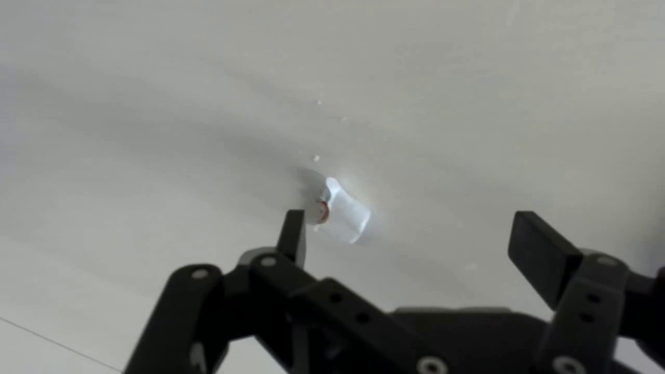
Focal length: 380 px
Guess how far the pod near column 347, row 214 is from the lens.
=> 0.274 m
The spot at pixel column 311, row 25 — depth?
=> 0.216 m
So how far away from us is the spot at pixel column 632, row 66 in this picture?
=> 0.189 m
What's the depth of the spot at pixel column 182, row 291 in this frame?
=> 0.099 m
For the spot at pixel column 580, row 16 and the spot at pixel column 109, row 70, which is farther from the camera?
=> the spot at pixel column 109, row 70
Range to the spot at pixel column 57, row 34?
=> 0.259 m
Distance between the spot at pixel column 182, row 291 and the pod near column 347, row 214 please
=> 0.182 m
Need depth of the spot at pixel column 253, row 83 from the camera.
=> 0.242 m
